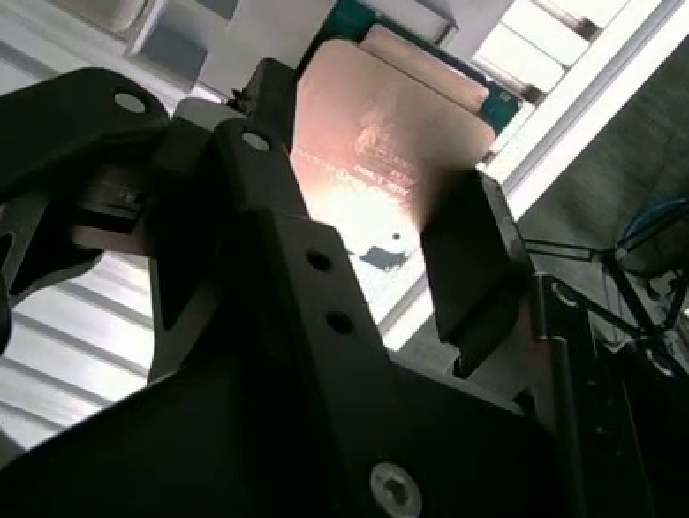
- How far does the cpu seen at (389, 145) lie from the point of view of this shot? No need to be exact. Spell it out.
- fourteen centimetres
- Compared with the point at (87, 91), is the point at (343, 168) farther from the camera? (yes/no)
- yes
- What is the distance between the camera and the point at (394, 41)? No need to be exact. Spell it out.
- thirteen centimetres
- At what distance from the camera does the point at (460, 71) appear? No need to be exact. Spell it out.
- fourteen centimetres
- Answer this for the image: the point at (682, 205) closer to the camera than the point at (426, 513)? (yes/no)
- no
